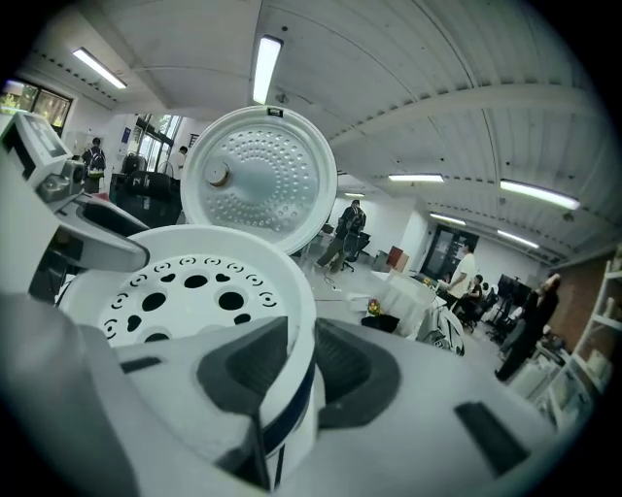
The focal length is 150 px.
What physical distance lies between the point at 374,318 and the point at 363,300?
0.717ft

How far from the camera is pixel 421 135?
157.1 cm

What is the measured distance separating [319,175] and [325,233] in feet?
11.889

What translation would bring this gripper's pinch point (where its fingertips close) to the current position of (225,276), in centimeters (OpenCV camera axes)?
(-7.5, -2.3, 4.0)

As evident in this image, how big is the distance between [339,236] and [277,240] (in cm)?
291.4

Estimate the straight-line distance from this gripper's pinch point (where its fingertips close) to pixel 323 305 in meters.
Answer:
2.013

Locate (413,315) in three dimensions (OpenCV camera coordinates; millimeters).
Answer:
(881, 536, 939)

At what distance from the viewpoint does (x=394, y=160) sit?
2.697 metres

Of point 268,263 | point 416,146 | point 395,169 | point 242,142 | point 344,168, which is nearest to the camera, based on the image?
point 268,263

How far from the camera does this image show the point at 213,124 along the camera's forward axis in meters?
0.182

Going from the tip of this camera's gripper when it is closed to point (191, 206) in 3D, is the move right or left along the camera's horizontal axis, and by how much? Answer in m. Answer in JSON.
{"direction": "left", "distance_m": 0.184}

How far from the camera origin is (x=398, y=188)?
159.78 inches

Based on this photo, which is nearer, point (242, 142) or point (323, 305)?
point (242, 142)

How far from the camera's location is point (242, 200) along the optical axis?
227mm

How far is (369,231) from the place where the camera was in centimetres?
521.5

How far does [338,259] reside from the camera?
10.453 feet

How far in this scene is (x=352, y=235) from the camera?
9.283ft

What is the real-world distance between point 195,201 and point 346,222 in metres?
2.858

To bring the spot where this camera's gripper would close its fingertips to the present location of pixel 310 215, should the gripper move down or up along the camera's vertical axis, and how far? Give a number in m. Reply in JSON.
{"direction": "up", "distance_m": 0.107}

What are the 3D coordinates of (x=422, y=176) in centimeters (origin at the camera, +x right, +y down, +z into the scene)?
(220.8, -133.4, 209.8)

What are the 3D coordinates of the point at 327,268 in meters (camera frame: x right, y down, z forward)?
(0.592, 0.481, 3.471)

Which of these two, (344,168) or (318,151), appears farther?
(344,168)

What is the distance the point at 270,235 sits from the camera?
240 millimetres

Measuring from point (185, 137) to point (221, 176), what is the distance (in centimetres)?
858.6

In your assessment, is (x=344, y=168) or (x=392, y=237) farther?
(x=392, y=237)

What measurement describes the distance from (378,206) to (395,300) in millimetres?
4734

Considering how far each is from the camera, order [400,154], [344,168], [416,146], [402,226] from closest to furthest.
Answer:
[416,146]
[400,154]
[344,168]
[402,226]
